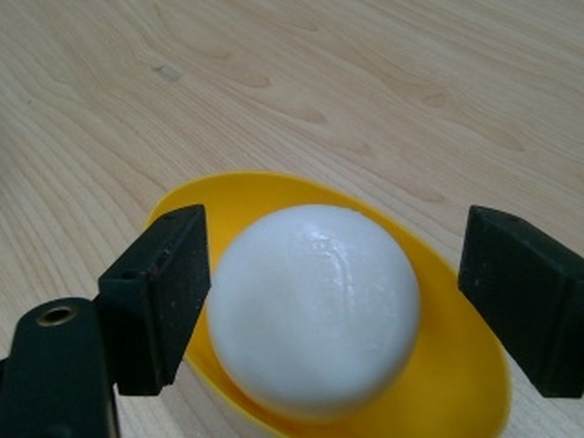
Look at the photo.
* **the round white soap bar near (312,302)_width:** 6 cm
